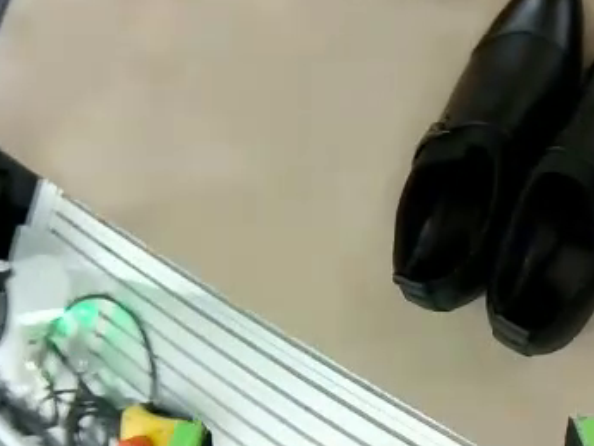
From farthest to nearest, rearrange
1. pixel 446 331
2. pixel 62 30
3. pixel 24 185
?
pixel 24 185, pixel 62 30, pixel 446 331

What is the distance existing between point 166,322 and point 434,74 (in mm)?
491

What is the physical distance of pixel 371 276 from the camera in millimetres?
516

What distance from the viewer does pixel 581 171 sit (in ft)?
1.114

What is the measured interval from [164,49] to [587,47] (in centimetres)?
44.0

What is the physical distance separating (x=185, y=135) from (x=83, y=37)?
0.801 ft

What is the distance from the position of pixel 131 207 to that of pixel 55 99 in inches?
8.62

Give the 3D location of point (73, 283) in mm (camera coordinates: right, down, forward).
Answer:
(-340, 86, 902)

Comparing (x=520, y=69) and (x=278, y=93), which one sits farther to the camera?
(x=278, y=93)

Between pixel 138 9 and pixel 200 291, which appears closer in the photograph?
pixel 138 9

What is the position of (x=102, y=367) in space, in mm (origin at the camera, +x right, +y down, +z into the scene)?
(-287, 205, 863)

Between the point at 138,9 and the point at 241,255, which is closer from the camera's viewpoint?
the point at 241,255

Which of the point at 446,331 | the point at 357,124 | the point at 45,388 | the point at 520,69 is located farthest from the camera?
the point at 45,388

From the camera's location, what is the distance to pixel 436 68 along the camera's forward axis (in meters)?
0.503

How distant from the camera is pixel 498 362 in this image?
45.3 cm

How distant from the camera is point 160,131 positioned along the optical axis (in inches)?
25.75

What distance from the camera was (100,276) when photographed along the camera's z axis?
2.890 feet

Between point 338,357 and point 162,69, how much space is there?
36.6 cm

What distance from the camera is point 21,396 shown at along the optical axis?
911 mm

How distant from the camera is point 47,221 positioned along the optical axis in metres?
0.963

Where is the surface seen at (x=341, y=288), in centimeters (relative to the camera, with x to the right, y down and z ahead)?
(3.8, 5.6, 52.8)

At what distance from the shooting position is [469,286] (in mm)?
385

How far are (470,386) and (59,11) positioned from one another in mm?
705
